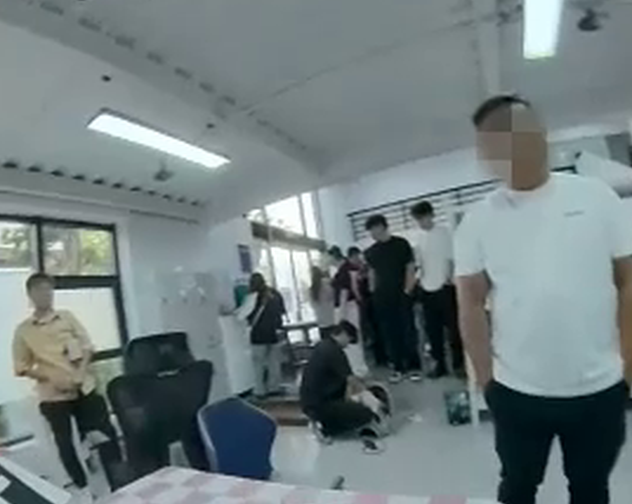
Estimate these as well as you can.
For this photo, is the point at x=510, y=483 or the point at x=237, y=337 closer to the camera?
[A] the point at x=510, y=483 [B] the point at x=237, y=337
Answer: A
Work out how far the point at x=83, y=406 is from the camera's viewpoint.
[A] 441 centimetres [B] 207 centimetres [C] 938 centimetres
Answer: B
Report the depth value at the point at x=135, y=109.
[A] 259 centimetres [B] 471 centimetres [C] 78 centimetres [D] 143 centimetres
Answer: A
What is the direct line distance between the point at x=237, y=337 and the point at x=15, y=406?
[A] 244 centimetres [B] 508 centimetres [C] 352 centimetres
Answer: A
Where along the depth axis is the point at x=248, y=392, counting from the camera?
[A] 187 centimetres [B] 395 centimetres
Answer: B
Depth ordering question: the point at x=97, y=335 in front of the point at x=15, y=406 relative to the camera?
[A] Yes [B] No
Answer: B
